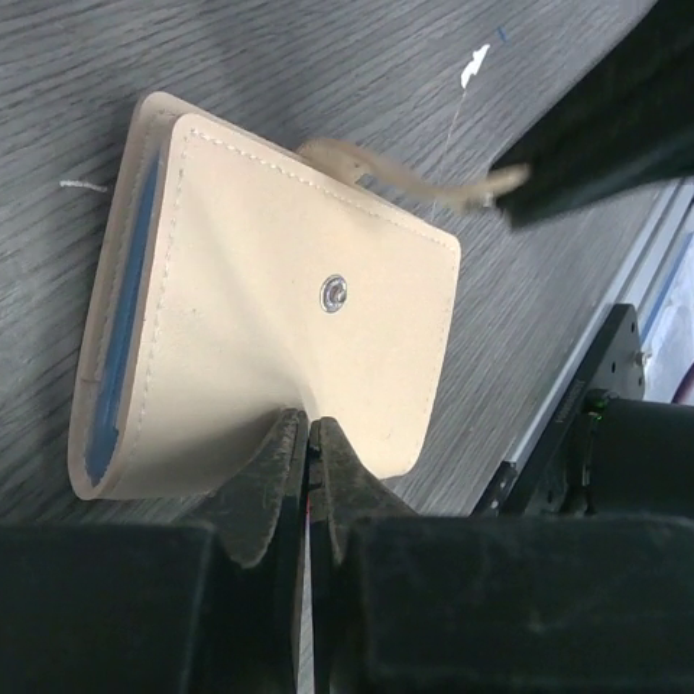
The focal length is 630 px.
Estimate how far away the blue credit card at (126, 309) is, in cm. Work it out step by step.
Actual size ≈ 6.1 cm
Opposite edges: (95, 485), (154, 159)
Apparent size = √((154 − 95)² + (485 − 159)²) = 331 px
Depth = focal length × actual size / apparent size = 630 × 6.1 / 331 = 11.6 cm
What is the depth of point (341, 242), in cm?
14.8
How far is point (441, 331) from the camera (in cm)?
18.1
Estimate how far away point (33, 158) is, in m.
0.113
